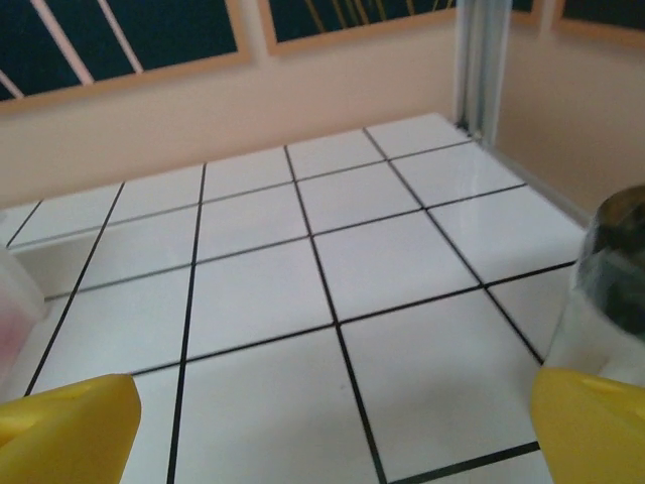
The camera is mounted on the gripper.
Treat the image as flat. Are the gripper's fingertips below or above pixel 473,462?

Above

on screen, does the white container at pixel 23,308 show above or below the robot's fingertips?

Above

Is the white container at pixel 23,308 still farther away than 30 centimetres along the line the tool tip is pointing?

No

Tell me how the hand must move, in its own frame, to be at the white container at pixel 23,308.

21.8 centimetres left, 9.4 centimetres down and 16.6 centimetres forward

